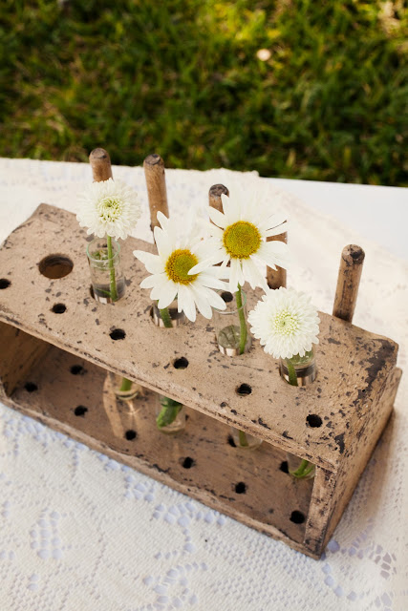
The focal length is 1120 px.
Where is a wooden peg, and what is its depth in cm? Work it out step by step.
Location: (156, 187)
Opposite edges: (153, 154), (158, 224)
Apparent size = √((158 - 153)² + (224 - 154)²) = 70 px
Real size ≈ 4.9 cm
Distance from the camera = focal length × real size / apparent size = 1120 × 4.9 / 70 = 78.4 cm
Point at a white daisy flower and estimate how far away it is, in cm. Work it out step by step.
Location: (179, 270)
Opposite edges: (158, 212), (210, 317)
Apparent size = √((210 - 158)² + (317 - 212)²) = 117 px
Real size ≈ 7.5 cm
Distance from the camera = focal length × real size / apparent size = 1120 × 7.5 / 117 = 71.8 cm
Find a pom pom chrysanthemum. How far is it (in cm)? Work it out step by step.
Location: (285, 323)
Opposite edges: (264, 295), (308, 351)
Apparent size = √((308 - 264)² + (351 - 295)²) = 71 px
Real size ≈ 4.4 cm
Distance from the camera = focal length × real size / apparent size = 1120 × 4.4 / 71 = 69.4 cm
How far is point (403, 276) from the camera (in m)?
0.945
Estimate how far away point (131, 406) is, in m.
0.873
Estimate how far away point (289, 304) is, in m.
0.699
